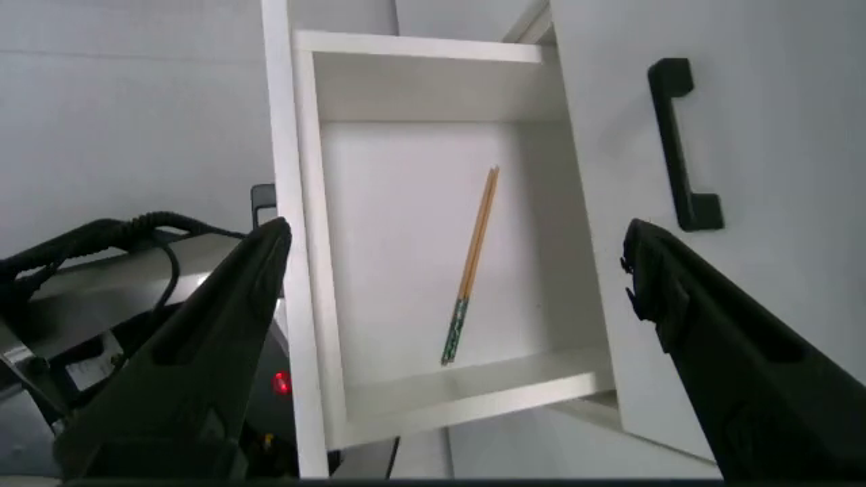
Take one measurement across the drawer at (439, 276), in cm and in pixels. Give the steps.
Physical span ~ 31.8 cm
Endpoints: (411, 38), (457, 423)
Apparent span = sqrt((457 - 411)**2 + (423 - 38)**2) = 388 px
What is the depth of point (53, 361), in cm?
51.2
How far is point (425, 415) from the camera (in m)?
0.334
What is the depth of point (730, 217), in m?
0.228
